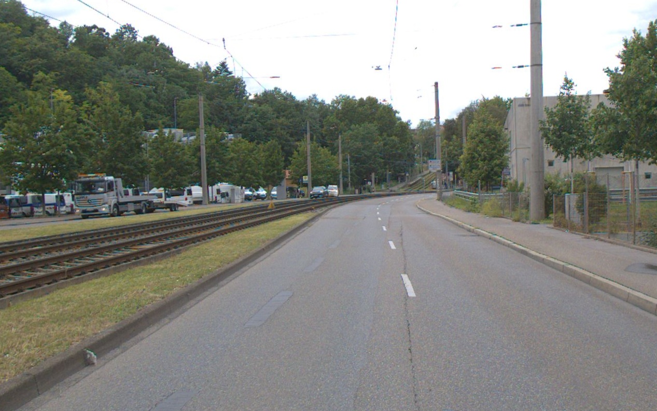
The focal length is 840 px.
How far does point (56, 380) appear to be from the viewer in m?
6.57

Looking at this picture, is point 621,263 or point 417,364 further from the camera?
point 621,263

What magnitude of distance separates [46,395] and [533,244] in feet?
51.7

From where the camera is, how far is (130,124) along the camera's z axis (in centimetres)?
6984

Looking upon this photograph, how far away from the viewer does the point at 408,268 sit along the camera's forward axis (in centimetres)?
1559

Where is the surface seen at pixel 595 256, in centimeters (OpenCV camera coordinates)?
(538, 98, 1667)

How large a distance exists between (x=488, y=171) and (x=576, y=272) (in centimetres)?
4360

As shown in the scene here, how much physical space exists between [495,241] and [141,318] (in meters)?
15.7

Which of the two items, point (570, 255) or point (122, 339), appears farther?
point (570, 255)

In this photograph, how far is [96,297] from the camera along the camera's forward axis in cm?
1113

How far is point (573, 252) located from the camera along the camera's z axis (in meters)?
17.7

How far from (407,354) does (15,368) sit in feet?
10.9

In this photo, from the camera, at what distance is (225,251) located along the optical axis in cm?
1899

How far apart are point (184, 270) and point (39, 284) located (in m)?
2.38

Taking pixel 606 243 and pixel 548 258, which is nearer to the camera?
pixel 548 258

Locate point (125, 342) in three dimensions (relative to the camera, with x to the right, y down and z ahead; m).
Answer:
(-1.97, 1.26, 8.26)

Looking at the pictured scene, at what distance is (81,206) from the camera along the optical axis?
54986 mm

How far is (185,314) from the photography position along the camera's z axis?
402 inches

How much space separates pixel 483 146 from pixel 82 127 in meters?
28.3

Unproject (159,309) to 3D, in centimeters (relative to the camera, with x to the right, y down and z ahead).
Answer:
(-193, 113, 972)

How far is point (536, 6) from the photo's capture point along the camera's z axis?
33.8m

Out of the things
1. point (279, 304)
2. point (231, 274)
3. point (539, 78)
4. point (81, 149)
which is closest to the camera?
point (279, 304)

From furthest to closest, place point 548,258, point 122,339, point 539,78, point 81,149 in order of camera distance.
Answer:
1. point 81,149
2. point 539,78
3. point 548,258
4. point 122,339
